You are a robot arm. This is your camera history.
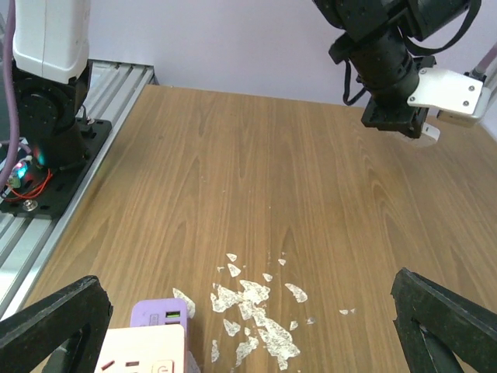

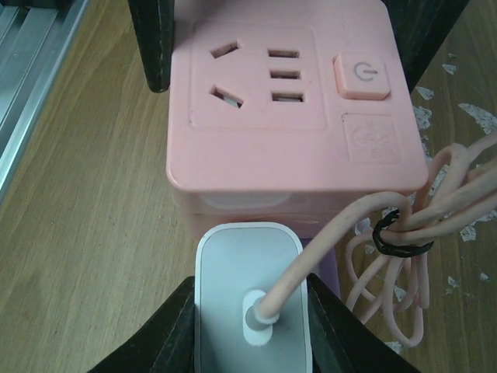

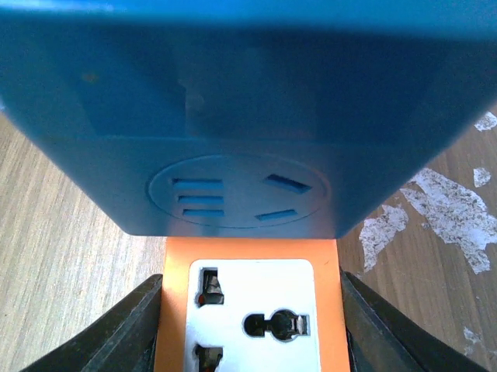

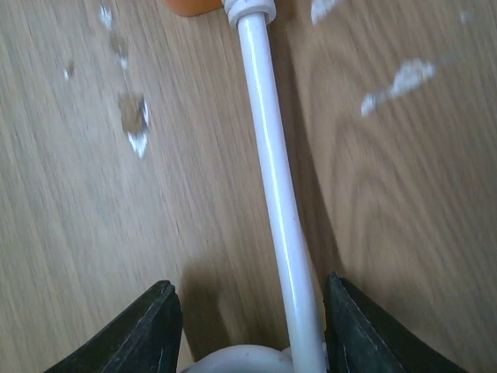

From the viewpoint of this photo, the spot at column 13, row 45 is 11 cm away.
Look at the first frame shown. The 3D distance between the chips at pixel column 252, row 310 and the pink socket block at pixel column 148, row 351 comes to 14 cm.
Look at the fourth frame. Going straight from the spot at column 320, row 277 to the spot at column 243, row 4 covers 8 cm.
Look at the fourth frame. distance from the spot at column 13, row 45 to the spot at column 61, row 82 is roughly 2 cm
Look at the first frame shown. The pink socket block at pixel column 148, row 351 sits 19 cm from the camera.
